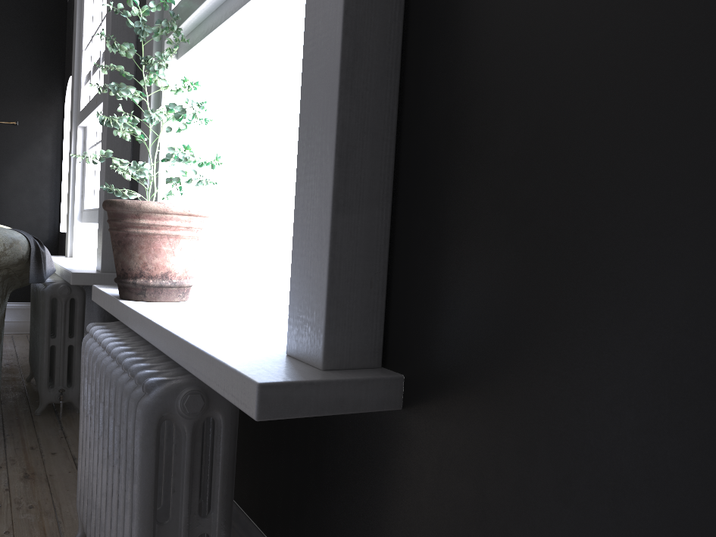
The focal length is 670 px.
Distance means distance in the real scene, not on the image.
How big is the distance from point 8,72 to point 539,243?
23.8 feet

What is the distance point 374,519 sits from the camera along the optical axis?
136cm

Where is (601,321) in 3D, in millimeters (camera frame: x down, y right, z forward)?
(70, 320, 879)

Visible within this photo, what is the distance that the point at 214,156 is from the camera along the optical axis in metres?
2.87

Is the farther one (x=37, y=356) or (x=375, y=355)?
(x=37, y=356)

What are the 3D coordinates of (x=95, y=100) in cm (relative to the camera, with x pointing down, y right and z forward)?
(-106, -165, 427)

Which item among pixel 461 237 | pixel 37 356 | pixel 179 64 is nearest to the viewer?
pixel 461 237

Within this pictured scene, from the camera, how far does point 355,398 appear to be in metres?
1.23

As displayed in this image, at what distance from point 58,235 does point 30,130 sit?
1099mm

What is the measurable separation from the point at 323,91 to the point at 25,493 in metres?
2.45

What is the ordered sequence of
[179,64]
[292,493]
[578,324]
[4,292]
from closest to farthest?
1. [578,324]
2. [292,493]
3. [179,64]
4. [4,292]

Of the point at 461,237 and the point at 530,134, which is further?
the point at 461,237

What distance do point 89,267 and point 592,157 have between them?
369 cm

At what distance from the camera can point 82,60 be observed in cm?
500

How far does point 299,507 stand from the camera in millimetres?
1678

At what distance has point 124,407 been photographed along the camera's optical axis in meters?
1.69

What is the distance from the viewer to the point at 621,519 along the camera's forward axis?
84cm

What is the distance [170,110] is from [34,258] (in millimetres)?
1637

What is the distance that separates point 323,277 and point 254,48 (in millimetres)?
1939

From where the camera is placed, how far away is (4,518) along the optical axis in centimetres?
263

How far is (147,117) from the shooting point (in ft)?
7.34

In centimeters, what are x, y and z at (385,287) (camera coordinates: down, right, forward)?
(4, 5, 134)

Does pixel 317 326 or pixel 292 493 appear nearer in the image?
pixel 317 326
